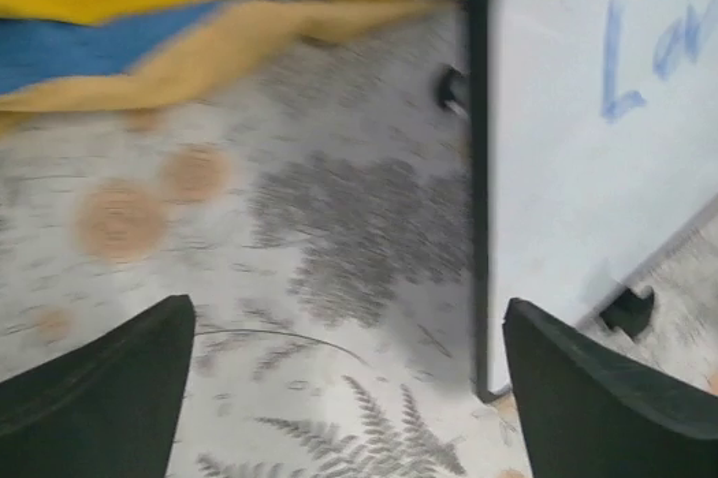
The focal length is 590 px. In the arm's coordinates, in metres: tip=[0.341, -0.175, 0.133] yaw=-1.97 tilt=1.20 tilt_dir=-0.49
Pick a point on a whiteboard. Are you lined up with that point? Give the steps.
Whiteboard: at (669, 15)
Going straight down, the gripper lands at: (287, 361)
Error right in the picture: about 0.083 m
Error up in the picture: about 0.083 m
Picture right, in the arm's axes = (cos(yaw), sin(yaw)) = (cos(-1.97), sin(-1.97)) = (-0.389, -0.921)
Picture up, in the arm's axes = (-sin(yaw), cos(yaw)) = (0.921, -0.389)
Move = error right * picture right + error up * picture up = 0.083 * (-0.389, -0.921) + 0.083 * (0.921, -0.389) = (0.044, -0.109) m
Goal = tip + move = (0.341, -0.175) + (0.044, -0.109) = (0.385, -0.284) m
Length of the move = sqrt(0.044^2 + (-0.109)^2) = 0.118 m
Lined up (within 0.02 m)? 0.118 >= 0.02, so no
